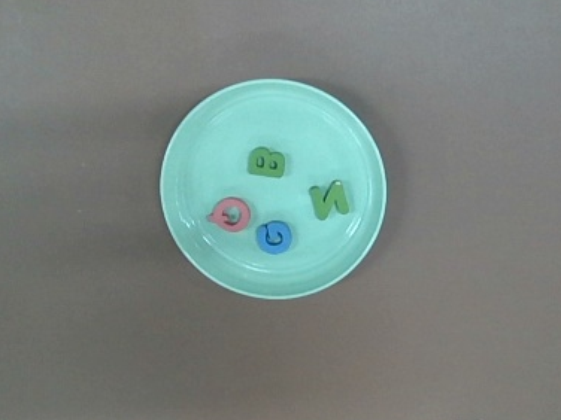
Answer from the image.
**The spot at (379,91) closer than the spot at (193,355)? Write 1 for yes and 0 for no.**
1

**what is distance of the spot at (461,347) to the camera
[cm]**
55.5

**what depth is the spot at (533,341) at
[cm]**
54.6

**Checking: how far is the spot at (417,78) from my camera right now in cm?**
49.5

**please estimate depth for the spot at (345,236)
[cm]**
53.2

**depth of the spot at (60,247)
[cm]**
57.0

**If you stretched a string from the spot at (379,91) straight to the spot at (193,355), how long would it be in cm?**
31.6

